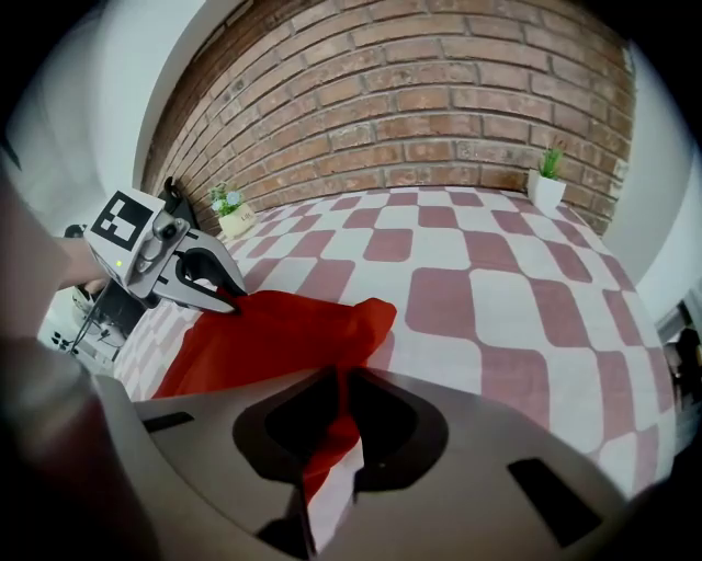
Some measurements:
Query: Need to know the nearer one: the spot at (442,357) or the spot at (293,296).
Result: the spot at (442,357)
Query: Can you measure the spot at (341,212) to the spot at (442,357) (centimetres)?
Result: 34.3 centimeters
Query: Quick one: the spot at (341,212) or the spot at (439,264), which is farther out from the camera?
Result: the spot at (341,212)
